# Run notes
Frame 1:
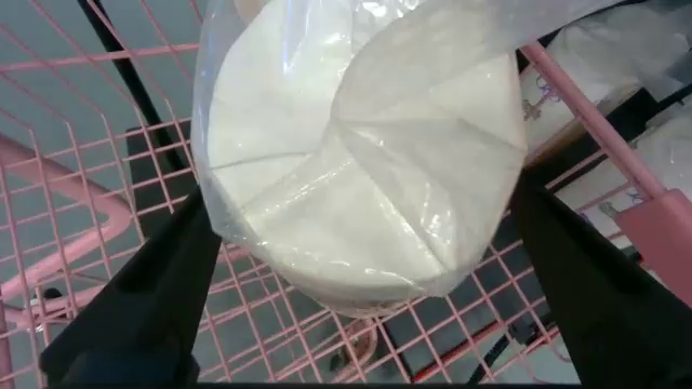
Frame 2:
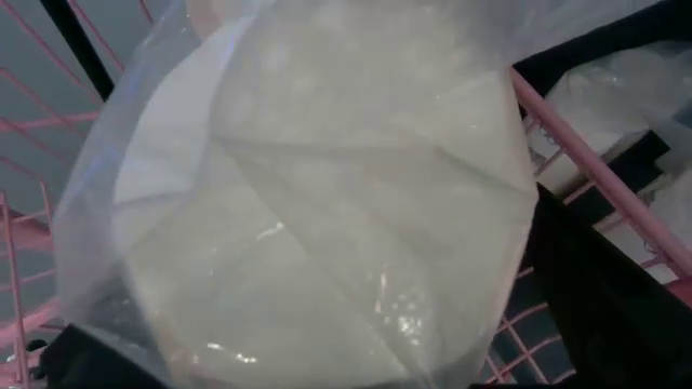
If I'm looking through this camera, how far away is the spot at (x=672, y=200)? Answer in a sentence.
The camera sees the spot at (x=672, y=200) at a depth of 23.6cm.
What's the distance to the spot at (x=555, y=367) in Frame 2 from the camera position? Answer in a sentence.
Seen from the camera, the spot at (x=555, y=367) in Frame 2 lies at a depth of 34.9cm.
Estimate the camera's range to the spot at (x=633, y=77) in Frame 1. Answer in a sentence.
The spot at (x=633, y=77) in Frame 1 lies at roughly 30.3cm from the camera.
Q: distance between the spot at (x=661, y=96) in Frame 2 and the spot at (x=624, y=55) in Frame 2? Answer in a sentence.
The distance of the spot at (x=661, y=96) in Frame 2 from the spot at (x=624, y=55) in Frame 2 is about 4.5cm.
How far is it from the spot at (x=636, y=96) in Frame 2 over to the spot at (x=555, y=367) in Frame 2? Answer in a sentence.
The Euclidean distance from the spot at (x=636, y=96) in Frame 2 to the spot at (x=555, y=367) in Frame 2 measures 25.8cm.
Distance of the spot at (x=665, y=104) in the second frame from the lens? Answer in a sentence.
The spot at (x=665, y=104) in the second frame is at a depth of 29.4cm.
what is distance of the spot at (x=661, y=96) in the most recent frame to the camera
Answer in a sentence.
The spot at (x=661, y=96) in the most recent frame sits 29.7cm from the camera.
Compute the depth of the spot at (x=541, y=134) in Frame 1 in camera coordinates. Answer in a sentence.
The depth of the spot at (x=541, y=134) in Frame 1 is 34.1cm.
